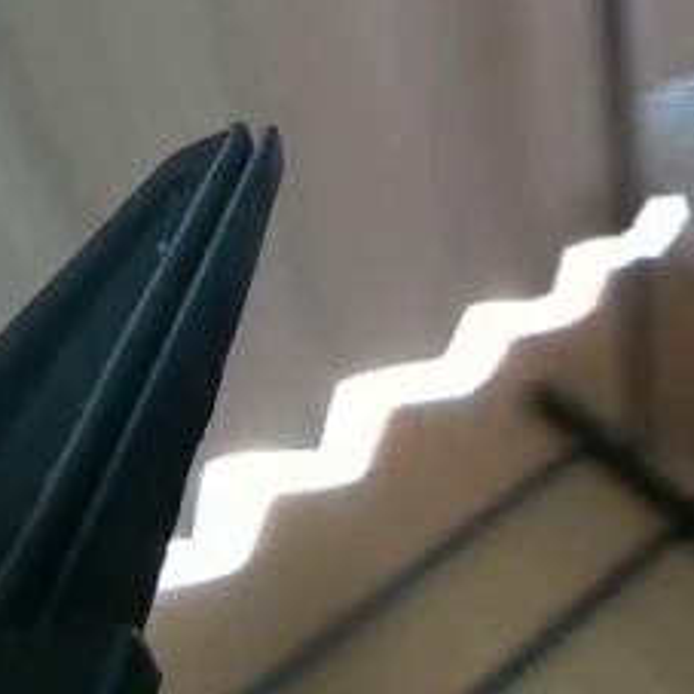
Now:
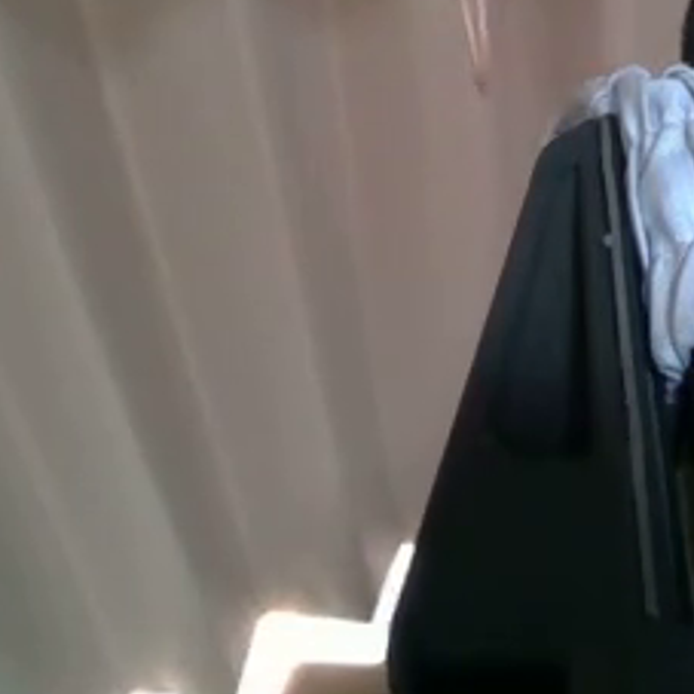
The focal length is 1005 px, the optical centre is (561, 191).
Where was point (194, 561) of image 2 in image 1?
hidden
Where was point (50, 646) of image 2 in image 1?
hidden
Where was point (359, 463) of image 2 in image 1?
[302, 284]
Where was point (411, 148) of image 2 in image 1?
out of view
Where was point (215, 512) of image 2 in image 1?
hidden
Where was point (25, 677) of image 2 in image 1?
hidden
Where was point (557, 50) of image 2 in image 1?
out of view
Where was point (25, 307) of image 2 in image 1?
out of view
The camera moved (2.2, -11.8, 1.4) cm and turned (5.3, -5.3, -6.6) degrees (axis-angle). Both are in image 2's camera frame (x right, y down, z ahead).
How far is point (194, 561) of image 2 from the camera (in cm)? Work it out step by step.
Match in image 1: hidden, so can't triangulate
Estimated depth ≈ 98.6 cm
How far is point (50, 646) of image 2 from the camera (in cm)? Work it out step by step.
Match in image 1: hidden, so can't triangulate
Estimated depth ≈ 95.1 cm
